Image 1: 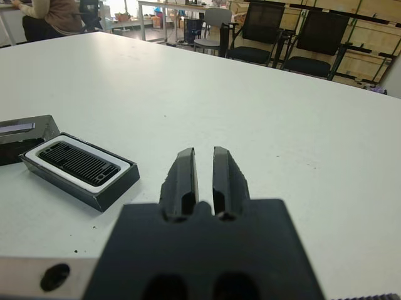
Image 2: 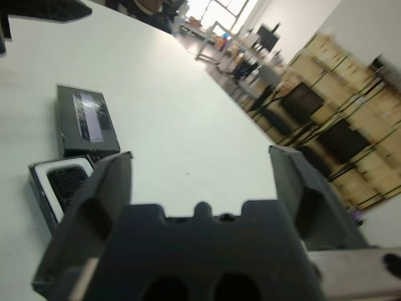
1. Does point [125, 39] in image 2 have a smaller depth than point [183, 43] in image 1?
yes
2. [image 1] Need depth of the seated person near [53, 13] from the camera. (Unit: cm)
171.7
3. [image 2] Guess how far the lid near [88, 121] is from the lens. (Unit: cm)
21.8
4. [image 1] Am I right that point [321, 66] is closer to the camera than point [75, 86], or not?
no
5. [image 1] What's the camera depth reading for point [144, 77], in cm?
42.2
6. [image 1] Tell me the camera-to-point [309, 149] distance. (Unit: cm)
26.0
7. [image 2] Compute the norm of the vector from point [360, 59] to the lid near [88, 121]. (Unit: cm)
334.8
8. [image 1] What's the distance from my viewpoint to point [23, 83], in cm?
35.9
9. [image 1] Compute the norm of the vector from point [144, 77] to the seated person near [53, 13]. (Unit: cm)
224.2
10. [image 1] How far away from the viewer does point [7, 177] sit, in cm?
18.4
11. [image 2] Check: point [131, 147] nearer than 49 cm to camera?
yes
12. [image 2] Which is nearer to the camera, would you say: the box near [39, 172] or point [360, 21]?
box near [39, 172]
